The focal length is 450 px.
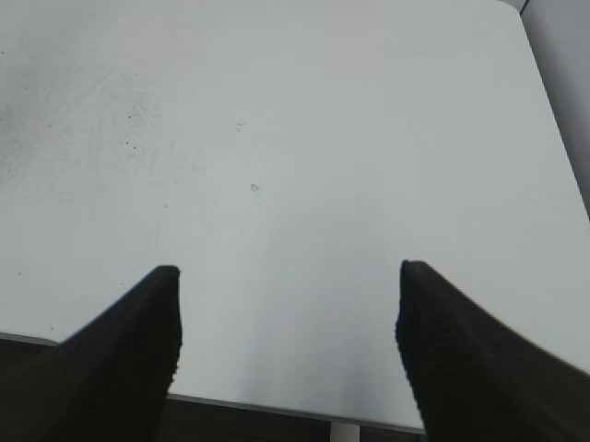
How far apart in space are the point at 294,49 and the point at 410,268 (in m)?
0.478

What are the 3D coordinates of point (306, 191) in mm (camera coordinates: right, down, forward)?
(9, -11, 418)

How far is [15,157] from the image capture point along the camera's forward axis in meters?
0.410

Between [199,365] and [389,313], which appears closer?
[199,365]

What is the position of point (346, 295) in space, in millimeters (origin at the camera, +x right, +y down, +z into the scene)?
(39, 73, 361)

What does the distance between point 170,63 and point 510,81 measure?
39.7 cm

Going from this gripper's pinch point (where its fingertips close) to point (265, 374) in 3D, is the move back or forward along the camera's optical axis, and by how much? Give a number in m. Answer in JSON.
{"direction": "forward", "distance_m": 0.199}

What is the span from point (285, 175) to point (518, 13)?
1.566 ft

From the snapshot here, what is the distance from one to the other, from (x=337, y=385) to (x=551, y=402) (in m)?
0.277

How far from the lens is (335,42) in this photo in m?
0.558

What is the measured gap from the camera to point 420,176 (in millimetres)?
442

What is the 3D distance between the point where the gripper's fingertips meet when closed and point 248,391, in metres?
0.220

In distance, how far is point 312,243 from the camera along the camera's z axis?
1.267ft

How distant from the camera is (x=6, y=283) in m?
0.341

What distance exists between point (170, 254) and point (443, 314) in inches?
12.09

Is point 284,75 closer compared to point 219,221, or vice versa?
point 219,221

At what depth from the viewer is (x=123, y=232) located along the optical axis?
376 mm

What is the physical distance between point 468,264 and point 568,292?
0.273ft

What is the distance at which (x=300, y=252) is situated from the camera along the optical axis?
0.380 m

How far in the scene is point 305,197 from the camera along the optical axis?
0.414 meters

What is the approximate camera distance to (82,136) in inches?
17.00

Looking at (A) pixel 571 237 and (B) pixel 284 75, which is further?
(B) pixel 284 75

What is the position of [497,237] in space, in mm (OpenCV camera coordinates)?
(179, 30, 408)

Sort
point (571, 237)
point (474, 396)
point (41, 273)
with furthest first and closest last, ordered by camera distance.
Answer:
point (571, 237) > point (41, 273) > point (474, 396)

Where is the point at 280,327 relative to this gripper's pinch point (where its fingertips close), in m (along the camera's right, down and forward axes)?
(-0.011, 0.067, 0.219)

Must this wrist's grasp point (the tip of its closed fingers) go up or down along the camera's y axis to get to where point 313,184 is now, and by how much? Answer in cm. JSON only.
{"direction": "up", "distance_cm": 4.4}

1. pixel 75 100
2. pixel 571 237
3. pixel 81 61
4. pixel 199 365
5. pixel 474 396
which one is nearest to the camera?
pixel 474 396
